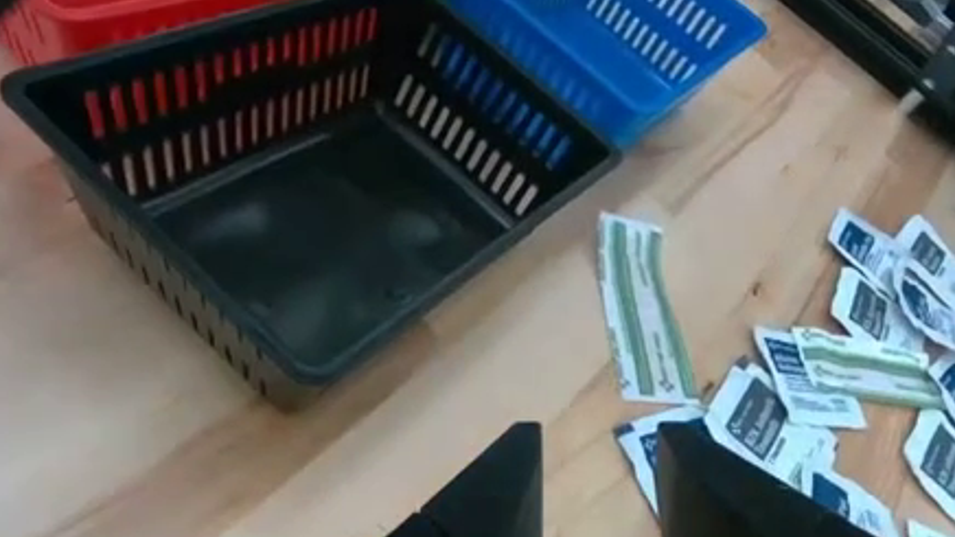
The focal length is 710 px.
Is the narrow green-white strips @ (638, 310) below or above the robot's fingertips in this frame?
above

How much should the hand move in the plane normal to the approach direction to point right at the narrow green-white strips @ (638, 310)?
31 mm right, then 36 mm down

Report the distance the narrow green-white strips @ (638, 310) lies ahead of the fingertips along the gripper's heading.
186 mm

